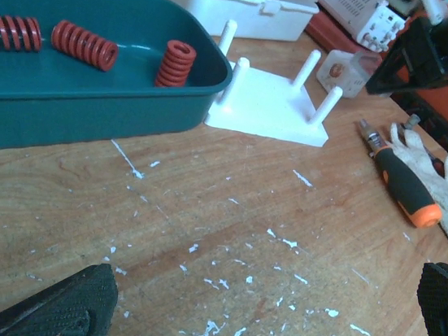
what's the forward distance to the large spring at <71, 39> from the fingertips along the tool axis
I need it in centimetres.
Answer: 24.7 centimetres
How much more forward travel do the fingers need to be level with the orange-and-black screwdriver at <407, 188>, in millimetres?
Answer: 265 millimetres
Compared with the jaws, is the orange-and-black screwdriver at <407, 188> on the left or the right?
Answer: right
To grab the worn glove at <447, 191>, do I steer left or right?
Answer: right
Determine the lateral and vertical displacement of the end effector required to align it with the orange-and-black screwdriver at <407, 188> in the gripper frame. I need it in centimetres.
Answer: right 17.0 centimetres; down 11.6 centimetres
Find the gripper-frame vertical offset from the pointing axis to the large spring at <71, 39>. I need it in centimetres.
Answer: up 5.3 centimetres
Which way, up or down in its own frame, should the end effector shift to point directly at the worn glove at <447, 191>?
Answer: down
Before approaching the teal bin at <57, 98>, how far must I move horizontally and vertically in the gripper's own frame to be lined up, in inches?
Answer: left 5.4 inches; up 0.9 inches
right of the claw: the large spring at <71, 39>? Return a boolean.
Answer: false
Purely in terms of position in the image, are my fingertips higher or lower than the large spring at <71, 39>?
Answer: lower
